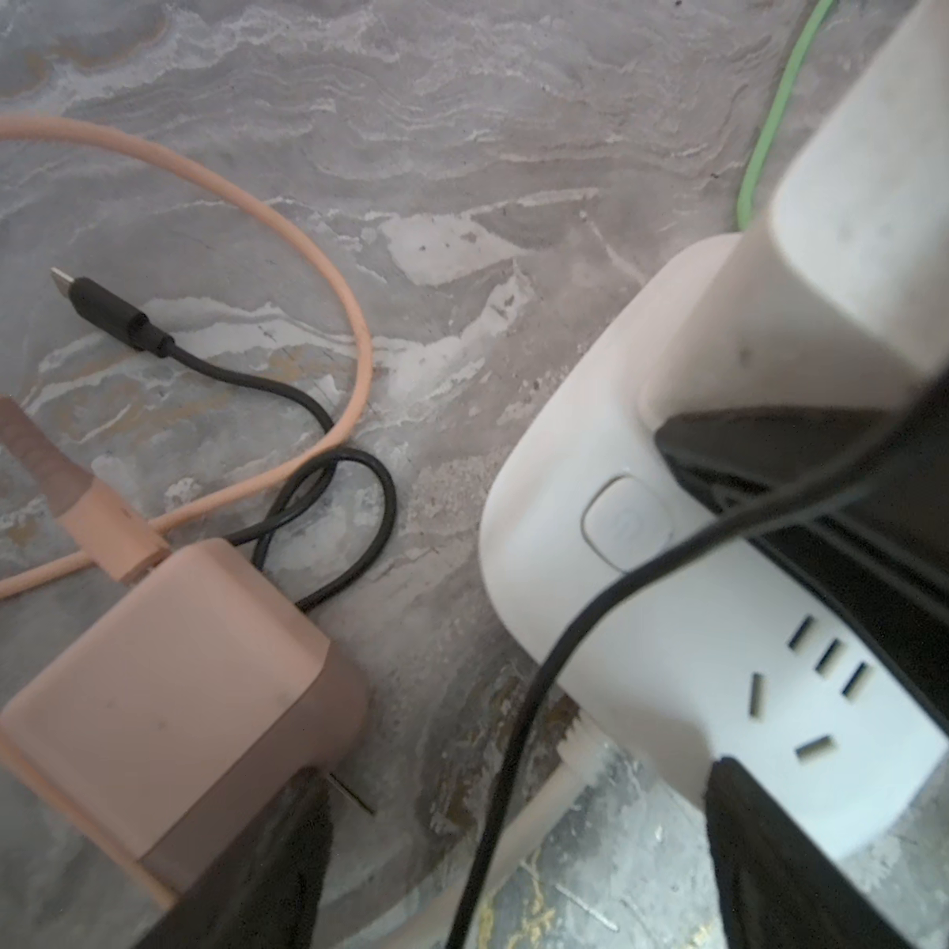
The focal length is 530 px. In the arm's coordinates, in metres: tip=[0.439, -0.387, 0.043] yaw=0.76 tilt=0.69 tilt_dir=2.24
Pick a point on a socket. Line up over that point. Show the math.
Socket: at (690, 682)
Going straight down, the gripper lands at: (504, 756)
Gap right in the image ≈ 0.034 m
Gap up in the image ≈ 0.017 m
Image right, in the arm's axes = (cos(yaw), sin(yaw)) = (cos(0.76), sin(0.76)) = (0.725, 0.689)
Image up, in the arm's axes = (-sin(yaw), cos(yaw)) = (-0.689, 0.725)
Move = gap right × image right + gap up × image up = 0.034 × (0.725, 0.689) + 0.017 × (-0.689, 0.725) = (0.013, 0.036) m
New position = tip + move = (0.439, -0.387) + (0.013, 0.036) = (0.452, -0.351) m
Distance to move = √(0.013² + 0.036²) = 0.038 m
Lined up before the move (within 0.02 m)? 0.038 ≥ 0.02, so no
